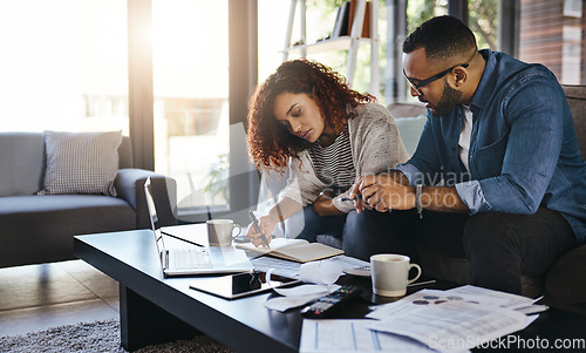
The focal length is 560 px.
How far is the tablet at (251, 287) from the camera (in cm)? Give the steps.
Endpoints: (189, 287), (300, 281)
Physical size ~ 23.9 cm
Apparent size = sqrt((300 - 189)**2 + (287 - 281)**2) = 111 px
Depth = focal length * physical size / apparent size = 560 * 23.9 / 111 = 120.6 cm
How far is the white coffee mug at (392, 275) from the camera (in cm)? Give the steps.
Endpoints: (370, 271), (421, 271)
Physical size ~ 10.2 cm
Apparent size = 421 - 370 = 51 px
Depth = focal length * physical size / apparent size = 560 * 10.2 / 51 = 112.0 cm
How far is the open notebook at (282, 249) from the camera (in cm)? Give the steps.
Endpoints: (235, 245), (343, 253)
Physical size ~ 29.9 cm
Apparent size = sqrt((343 - 235)**2 + (253 - 245)**2) = 108 px
Depth = focal length * physical size / apparent size = 560 * 29.9 / 108 = 155.0 cm
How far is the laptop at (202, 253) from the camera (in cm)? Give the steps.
Endpoints: (144, 185), (253, 270)
Physical size ~ 36.4 cm
Apparent size = sqrt((253 - 144)**2 + (270 - 185)**2) = 138 px
Depth = focal length * physical size / apparent size = 560 * 36.4 / 138 = 147.7 cm
